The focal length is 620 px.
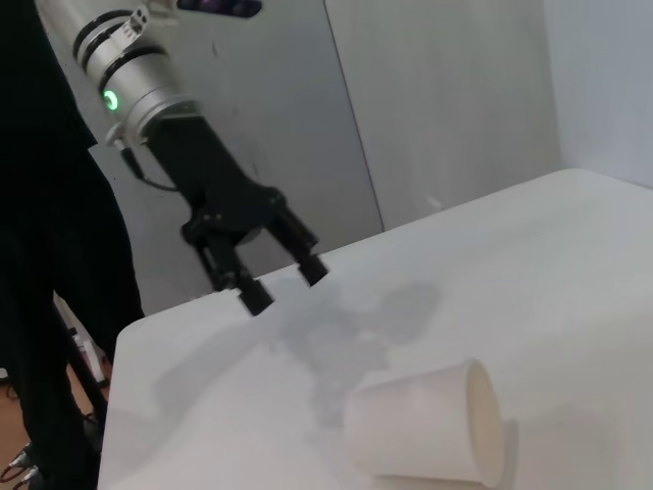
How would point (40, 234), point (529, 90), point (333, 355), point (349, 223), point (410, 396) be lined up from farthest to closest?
point (349, 223) → point (40, 234) → point (529, 90) → point (333, 355) → point (410, 396)

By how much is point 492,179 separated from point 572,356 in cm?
81.3

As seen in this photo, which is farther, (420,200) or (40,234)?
(420,200)

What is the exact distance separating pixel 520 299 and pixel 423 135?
3.001ft

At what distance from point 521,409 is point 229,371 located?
26.3cm

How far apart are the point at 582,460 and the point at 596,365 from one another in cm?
9.7

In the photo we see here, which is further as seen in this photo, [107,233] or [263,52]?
[263,52]

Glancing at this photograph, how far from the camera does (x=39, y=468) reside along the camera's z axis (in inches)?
55.35

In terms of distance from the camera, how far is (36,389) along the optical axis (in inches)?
52.22

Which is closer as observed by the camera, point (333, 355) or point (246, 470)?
point (246, 470)

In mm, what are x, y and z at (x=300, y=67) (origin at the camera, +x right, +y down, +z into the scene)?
(-88, -480, 1661)

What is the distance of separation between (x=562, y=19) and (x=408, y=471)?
577 millimetres

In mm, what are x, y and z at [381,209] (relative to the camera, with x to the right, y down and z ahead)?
(144, -112, 1862)

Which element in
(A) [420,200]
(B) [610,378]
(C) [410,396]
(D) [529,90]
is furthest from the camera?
(A) [420,200]

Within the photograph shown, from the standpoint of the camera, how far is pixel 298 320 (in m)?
0.621

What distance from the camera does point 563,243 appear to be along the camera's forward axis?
2.089ft

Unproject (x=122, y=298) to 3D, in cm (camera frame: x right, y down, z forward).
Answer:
(-46.1, 11.3, 136.2)

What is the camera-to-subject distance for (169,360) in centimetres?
60.8

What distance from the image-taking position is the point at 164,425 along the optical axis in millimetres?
514

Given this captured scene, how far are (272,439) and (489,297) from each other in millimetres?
239

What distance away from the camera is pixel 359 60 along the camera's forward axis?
5.109 feet

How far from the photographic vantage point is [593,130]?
0.754 metres

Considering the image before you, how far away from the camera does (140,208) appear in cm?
173.9
